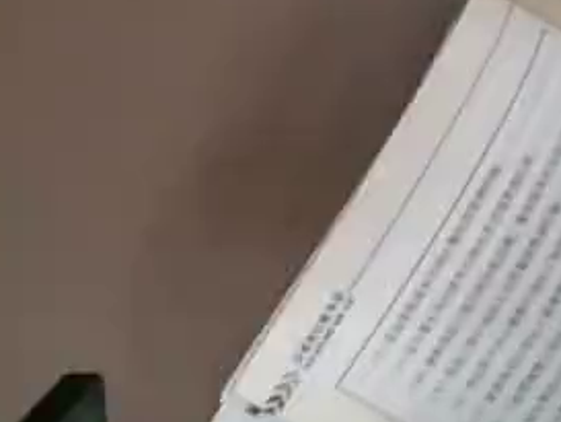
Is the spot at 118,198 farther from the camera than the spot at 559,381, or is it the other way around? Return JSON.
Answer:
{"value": "spot at 118,198"}
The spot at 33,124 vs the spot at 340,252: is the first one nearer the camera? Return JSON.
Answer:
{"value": false}
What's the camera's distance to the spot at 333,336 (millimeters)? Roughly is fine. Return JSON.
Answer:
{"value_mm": 225}
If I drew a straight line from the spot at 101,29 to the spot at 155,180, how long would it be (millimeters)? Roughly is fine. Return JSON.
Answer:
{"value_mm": 50}
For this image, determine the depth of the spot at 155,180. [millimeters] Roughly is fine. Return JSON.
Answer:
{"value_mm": 257}
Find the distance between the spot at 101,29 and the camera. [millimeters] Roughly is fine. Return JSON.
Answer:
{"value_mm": 254}
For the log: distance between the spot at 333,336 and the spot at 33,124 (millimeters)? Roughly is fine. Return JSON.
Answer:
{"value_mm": 115}
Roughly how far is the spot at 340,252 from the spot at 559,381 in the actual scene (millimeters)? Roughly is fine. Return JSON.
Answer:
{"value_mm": 71}
